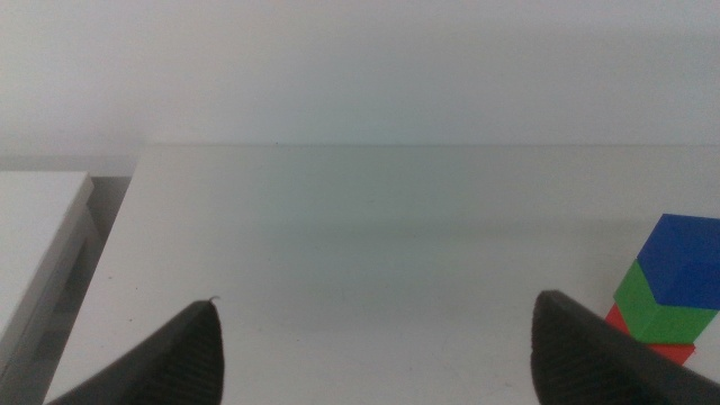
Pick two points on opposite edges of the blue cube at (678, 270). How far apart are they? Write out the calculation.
True size ≈ 6.8 cm
Opposite edges: (678, 215), (678, 305)
Apparent size = 305 − 215 = 90 px
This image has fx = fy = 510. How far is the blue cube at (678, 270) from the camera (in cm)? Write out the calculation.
Depth = focal length × true size / apparent size = 510 × 6.8 / 90 = 38.5 cm
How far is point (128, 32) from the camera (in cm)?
57.7
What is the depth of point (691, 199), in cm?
63.3
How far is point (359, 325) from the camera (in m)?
0.485
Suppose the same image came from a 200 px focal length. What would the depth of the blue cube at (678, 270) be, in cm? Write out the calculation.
Depth = focal length × true size / apparent size = 200 × 6.8 / 90 = 15.1 cm
